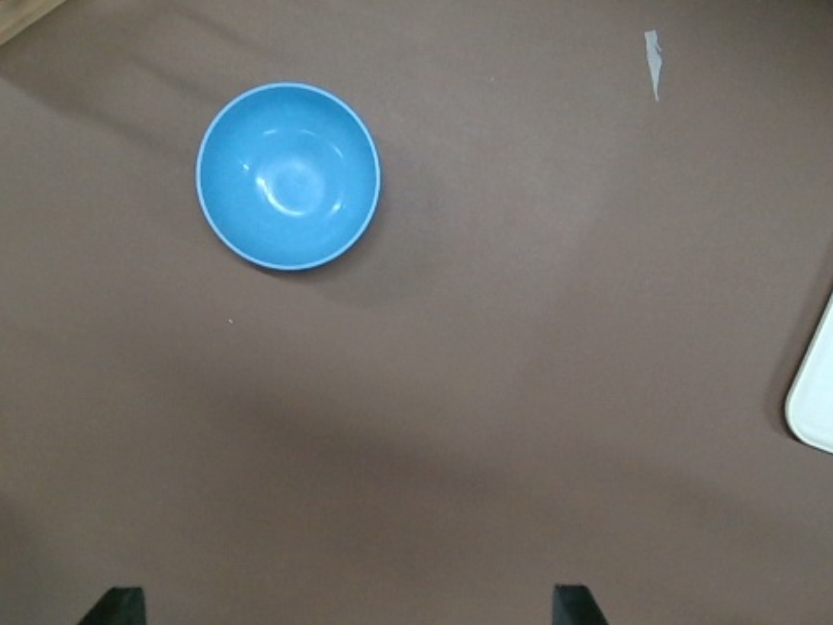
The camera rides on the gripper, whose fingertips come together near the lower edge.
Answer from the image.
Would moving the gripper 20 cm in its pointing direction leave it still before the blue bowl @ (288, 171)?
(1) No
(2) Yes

2

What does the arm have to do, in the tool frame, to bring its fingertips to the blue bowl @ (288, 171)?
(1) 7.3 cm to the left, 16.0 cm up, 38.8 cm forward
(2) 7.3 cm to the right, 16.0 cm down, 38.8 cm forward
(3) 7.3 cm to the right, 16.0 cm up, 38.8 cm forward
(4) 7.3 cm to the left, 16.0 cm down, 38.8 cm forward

1

